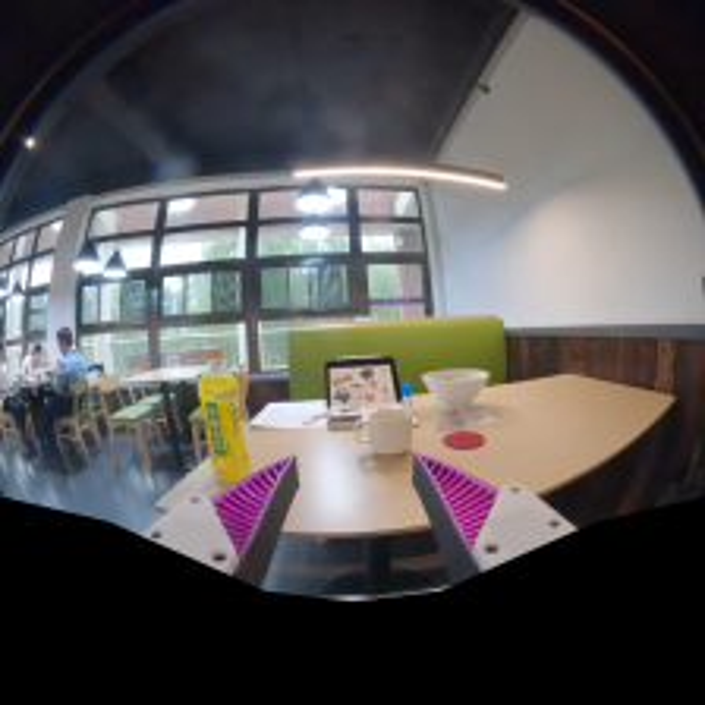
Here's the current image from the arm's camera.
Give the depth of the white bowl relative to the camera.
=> Looking through the camera, the white bowl is about 71.8 cm away.
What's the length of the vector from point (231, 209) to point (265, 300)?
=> The 3D distance between point (231, 209) and point (265, 300) comes to 138.0 cm.
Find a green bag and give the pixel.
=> I can't spot any green bag.
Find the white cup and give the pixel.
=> (388, 432)
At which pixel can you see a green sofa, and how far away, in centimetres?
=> (404, 347), 156.2 cm
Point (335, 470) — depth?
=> From the viewpoint of this photo, point (335, 470) is 45.7 cm away.
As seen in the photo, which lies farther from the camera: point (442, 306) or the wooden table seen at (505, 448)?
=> Checking point (442, 306) against the wooden table seen at (505, 448), the farther from the camera turns out to be point (442, 306).
